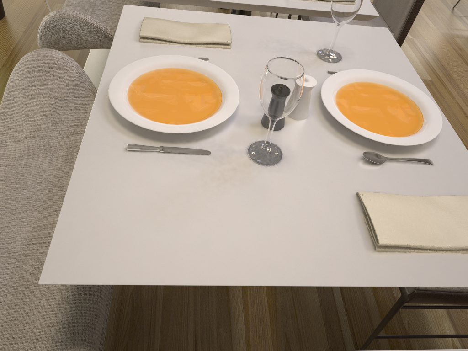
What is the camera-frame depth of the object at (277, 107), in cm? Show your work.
Edges: (290, 58), (257, 164)
True span across the line of sight ~ 23.2 cm
Span in pixels = sqrt((290 - 257)**2 + (164 - 58)**2) = 111 px
Focal length ~ 400 px
Distance = focal length * true span / span in pixels = 400 * 23.2 / 111 = 83.6 cm
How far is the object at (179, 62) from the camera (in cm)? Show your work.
Edges: (108, 94), (239, 94)
True span across the line of sight ~ 33.0 cm
Span in pixels = 239 - 108 = 131 px
Distance = focal length * true span / span in pixels = 400 * 33.0 / 131 = 100.8 cm
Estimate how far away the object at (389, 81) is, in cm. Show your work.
Edges: (321, 87), (441, 127)
True span across the line of sight ~ 33.9 cm
Span in pixels = sqrt((441 - 321)**2 + (127 - 87)**2) = 126 px
Distance = focal length * true span / span in pixels = 400 * 33.9 / 126 = 107.6 cm
